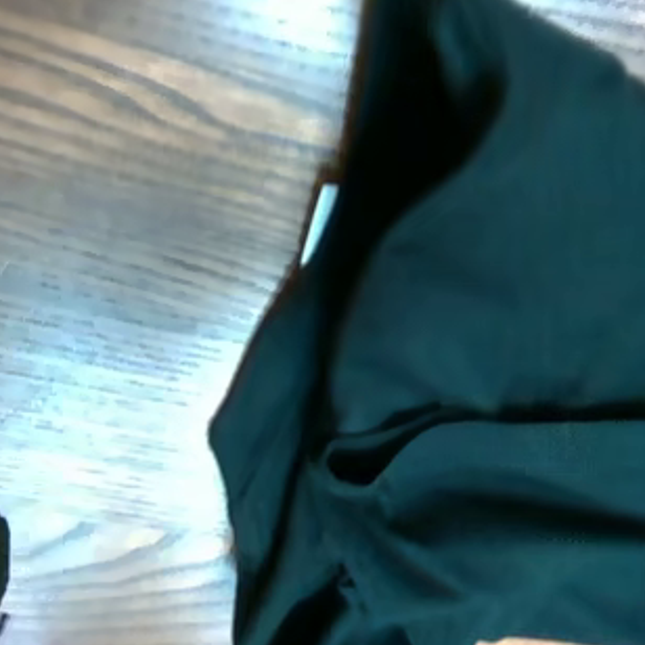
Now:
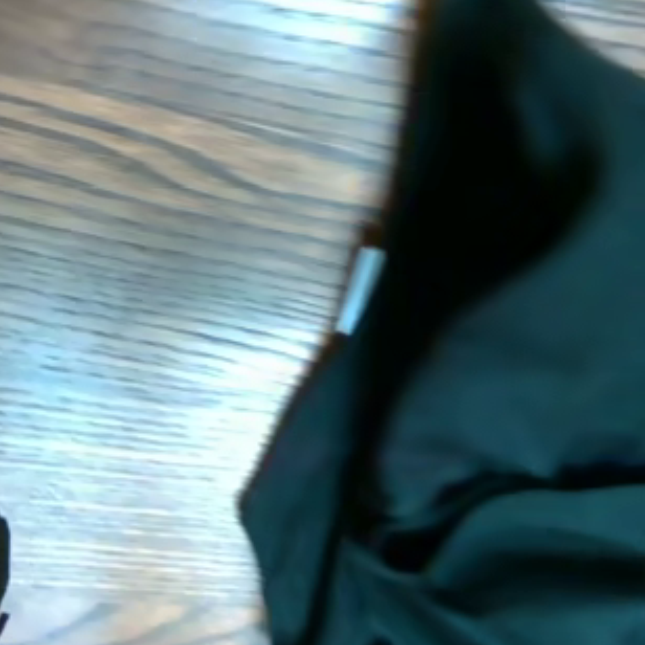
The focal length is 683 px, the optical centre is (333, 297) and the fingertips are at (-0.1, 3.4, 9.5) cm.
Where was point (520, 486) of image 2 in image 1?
[464, 417]
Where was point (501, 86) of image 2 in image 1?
[429, 35]
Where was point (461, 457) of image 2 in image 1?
[408, 385]
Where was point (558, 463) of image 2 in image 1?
[501, 399]
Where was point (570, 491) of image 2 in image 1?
[513, 424]
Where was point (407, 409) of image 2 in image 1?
[352, 326]
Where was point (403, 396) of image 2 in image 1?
[349, 316]
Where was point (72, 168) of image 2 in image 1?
[69, 100]
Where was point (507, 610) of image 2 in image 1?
[455, 541]
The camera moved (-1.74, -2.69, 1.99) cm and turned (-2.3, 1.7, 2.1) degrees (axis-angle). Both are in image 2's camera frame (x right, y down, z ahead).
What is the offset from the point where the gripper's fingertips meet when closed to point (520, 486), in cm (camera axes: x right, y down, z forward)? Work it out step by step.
Match in image 1: (464, 417)
Lens distortion: small
With the camera's turn undone = (464, 417) rotated by (2.3, -1.7, -2.1) degrees = (446, 384)
Parallax in y = 384 - 486 = -102 px
Pixels from centre = 384 - 297 = 87 px
Depth = (focal length * move down - pixels from centre * move ahead) / parallax = (683 * (-2.69) - 87 * 1.99) / (-102) = (-1837.27 - 173.13) / (-102) = -2010.4 / (-102) = 19.7 cm
Right of the camera = (x - centre x) * depth / focal length = (520 - 333) * 19.7 / 683 = 5.4 cm
Down from the camera = (y - centre y) * depth / focal length = (486 - 297) * 19.7 / 683 = 5.5 cm
From the fingertips = (right, down, depth) - fingertips = (5.4, 5.5, 19.7) - (-0.1, 3.4, 9.5) = (5.5, 2.1, 10.2) cm
Between the fingers? no
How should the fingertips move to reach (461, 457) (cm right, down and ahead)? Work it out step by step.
Match in image 1: (408, 385)
Lens distortion: small
With the camera's turn undone = (408, 385) rotated by (2.3, -1.7, -2.1) degrees = (390, 355)
Parallax in y = 355 - 457 = -102 px
Pixels from centre = 355 - 297 = 58 px
Depth = (focal length * move down - pixels from centre * move ahead) / parallax = (683 * (-2.69) - 58 * 1.99) / (-102) = (-1837.27 - 115.42) / (-102) = -1952.69 / (-102) = 19.1 cm
Right of the camera = (x - centre x) * depth / focal length = (461 - 333) * 19.1 / 683 = 3.6 cm
Down from the camera = (y - centre y) * depth / focal length = (457 - 297) * 19.1 / 683 = 4.5 cm
From the fingertips = (right, down, depth) - fingertips = (3.6, 4.5, 19.1) - (-0.1, 3.4, 9.5) = (3.7, 1.1, 9.6) cm
Between the fingers? no
